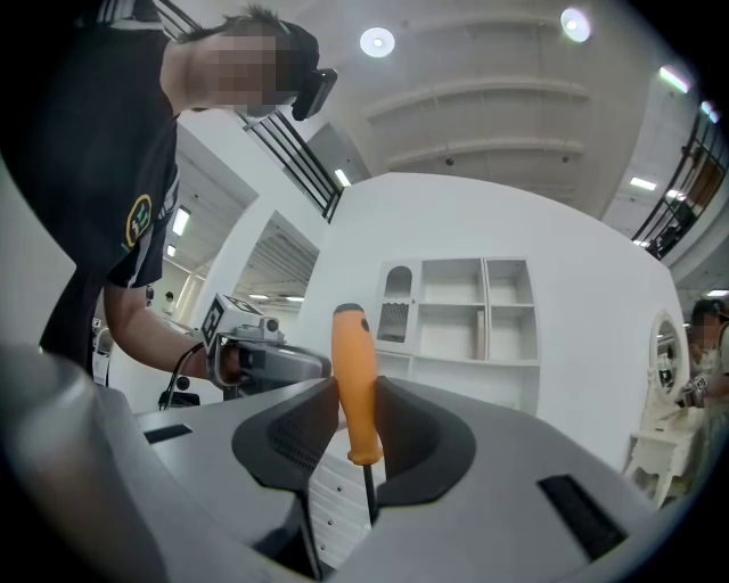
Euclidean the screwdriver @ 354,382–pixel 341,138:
4.6 m
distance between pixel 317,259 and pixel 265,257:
1.3 m
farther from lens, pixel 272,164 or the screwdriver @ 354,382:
pixel 272,164
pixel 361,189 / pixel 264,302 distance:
4.1 m
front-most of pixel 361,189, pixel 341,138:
pixel 361,189
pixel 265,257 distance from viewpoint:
2.7 m
